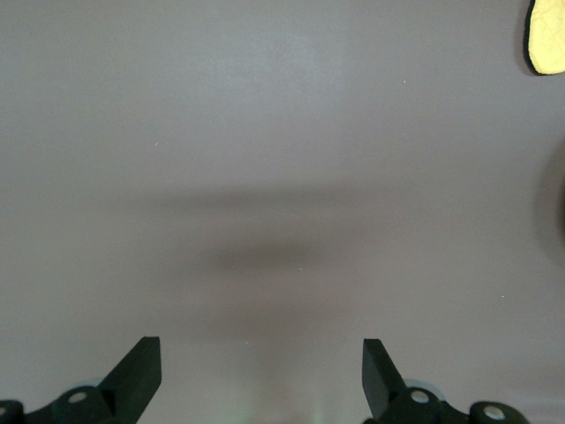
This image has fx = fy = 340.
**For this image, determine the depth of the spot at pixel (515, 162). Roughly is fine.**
About 21 in.

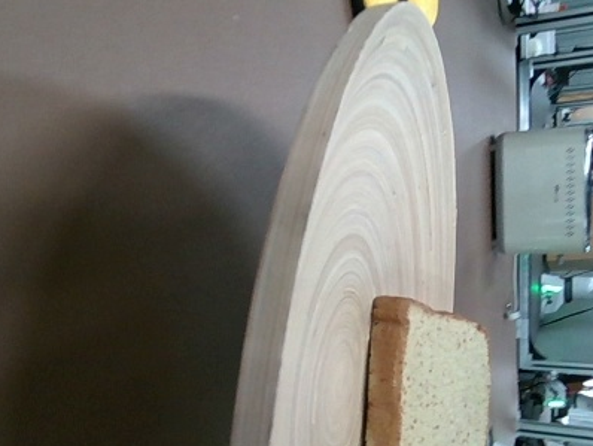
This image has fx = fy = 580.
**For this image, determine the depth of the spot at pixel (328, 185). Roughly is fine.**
About 8 in.

